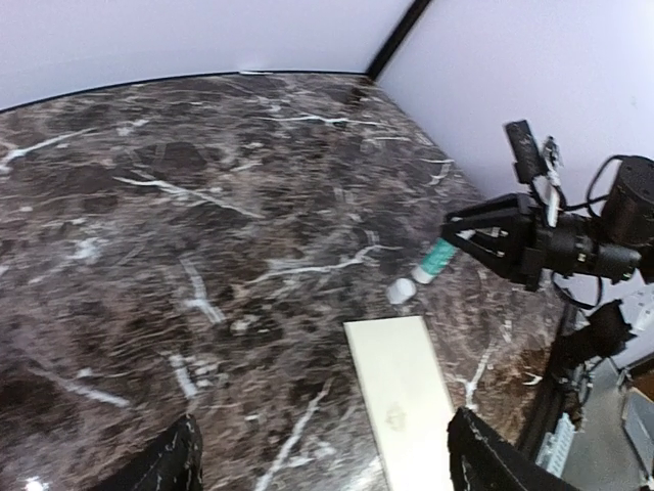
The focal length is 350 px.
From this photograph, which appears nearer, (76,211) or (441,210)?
(76,211)

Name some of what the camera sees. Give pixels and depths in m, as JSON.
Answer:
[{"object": "tube", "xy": [439, 259], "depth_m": 0.357}]

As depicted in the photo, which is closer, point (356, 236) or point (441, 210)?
point (356, 236)

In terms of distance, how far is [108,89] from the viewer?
389 mm

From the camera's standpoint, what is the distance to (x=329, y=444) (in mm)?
278

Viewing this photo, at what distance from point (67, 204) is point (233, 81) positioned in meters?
0.35

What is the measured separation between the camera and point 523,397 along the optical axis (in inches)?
16.43

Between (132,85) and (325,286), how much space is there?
0.39 m

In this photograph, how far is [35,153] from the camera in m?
0.29

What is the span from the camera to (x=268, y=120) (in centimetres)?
49.7

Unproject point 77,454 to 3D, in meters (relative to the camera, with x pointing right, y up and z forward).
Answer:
(-0.176, -0.152, 0.182)

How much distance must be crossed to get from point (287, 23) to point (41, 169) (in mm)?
476

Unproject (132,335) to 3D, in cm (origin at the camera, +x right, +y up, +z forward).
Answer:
(-15.3, -7.3, 25.6)

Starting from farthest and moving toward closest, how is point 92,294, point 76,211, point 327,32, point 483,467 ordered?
point 327,32 > point 76,211 > point 92,294 > point 483,467

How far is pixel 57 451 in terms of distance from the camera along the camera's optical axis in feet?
0.58

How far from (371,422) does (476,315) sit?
9.82 inches

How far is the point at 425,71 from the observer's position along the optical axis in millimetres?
760

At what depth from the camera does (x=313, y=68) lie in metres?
0.70
